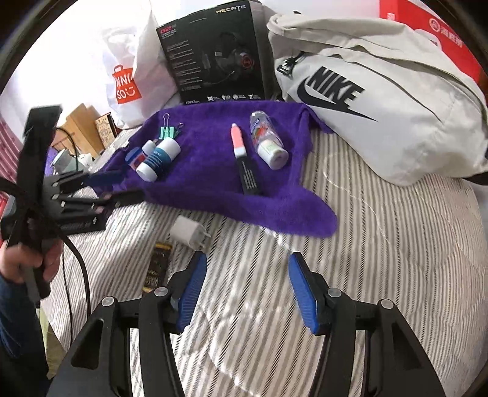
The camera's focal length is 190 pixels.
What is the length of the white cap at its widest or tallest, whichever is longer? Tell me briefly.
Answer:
42 mm end to end.
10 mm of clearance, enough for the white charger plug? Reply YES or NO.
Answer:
NO
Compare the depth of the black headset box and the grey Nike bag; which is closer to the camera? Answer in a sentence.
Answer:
It looks like the grey Nike bag is nearer.
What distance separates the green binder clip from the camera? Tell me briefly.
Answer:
Looks like 321 mm.
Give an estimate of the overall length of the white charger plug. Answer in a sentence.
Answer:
My estimate is 38 mm.
